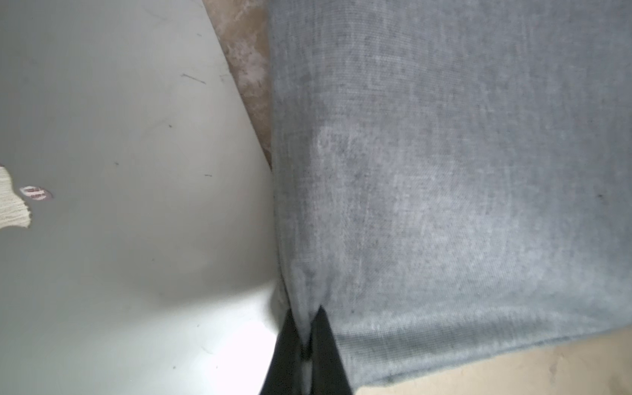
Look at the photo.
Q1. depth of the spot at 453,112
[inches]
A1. 3.7 in

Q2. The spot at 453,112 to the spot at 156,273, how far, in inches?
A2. 5.3 in

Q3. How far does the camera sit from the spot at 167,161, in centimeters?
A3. 10.6 cm

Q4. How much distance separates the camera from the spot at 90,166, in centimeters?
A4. 10.0 cm

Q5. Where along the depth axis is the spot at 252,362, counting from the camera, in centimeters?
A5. 12.4 cm

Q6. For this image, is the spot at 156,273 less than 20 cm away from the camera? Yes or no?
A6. yes

